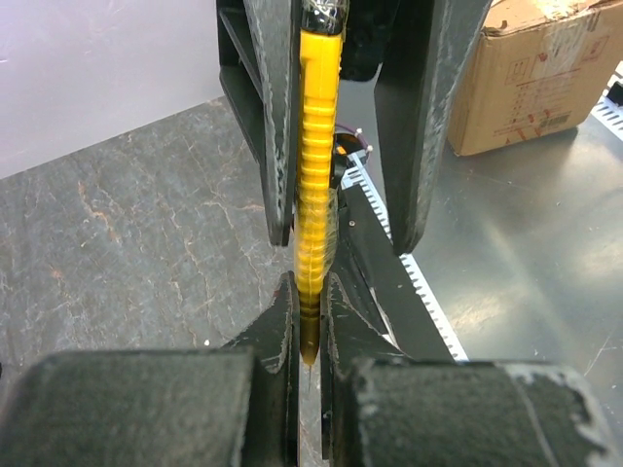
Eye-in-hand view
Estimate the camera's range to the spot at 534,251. about 0.465 metres
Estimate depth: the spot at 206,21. about 0.654 metres
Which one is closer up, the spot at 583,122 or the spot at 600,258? the spot at 600,258
